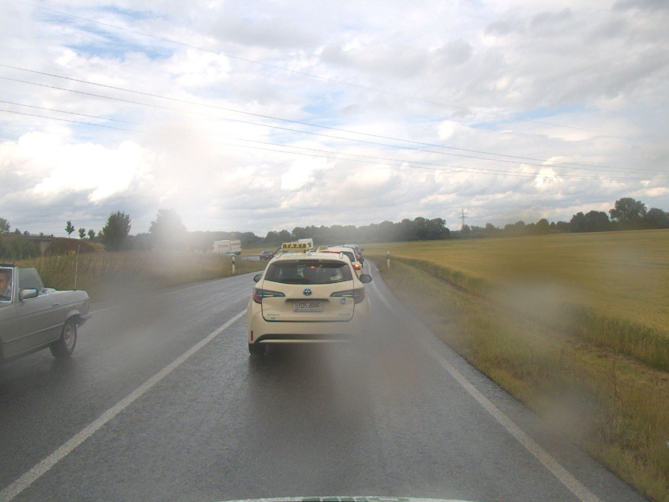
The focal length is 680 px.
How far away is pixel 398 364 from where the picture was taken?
9.07m

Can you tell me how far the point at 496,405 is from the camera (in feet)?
22.3

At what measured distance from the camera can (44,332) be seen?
8308 millimetres

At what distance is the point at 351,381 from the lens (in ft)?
26.4

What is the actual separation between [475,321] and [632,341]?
326cm

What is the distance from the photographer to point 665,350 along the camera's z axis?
12513 mm

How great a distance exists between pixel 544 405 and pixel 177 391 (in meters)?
3.77

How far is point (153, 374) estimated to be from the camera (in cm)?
828

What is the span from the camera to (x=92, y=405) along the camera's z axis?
6696 mm

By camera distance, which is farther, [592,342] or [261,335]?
[592,342]

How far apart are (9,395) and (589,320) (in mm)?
13121

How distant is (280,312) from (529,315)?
13.5 metres

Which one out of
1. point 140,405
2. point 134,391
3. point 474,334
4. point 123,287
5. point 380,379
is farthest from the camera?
point 123,287

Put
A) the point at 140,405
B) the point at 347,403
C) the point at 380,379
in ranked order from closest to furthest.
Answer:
the point at 140,405
the point at 380,379
the point at 347,403

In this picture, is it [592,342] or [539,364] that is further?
[592,342]

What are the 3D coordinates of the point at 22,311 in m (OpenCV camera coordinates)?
(-3.67, 0.68, 7.87)

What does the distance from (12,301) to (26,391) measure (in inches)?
54.8

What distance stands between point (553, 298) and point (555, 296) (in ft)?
4.12

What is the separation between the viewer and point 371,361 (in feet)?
29.2

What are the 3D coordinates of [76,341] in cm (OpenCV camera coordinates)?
(-376, 126, 977)

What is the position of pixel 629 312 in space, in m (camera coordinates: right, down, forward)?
(7.05, 1.39, 16.31)

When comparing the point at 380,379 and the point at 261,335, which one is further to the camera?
the point at 261,335

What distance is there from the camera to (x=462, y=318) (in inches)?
555
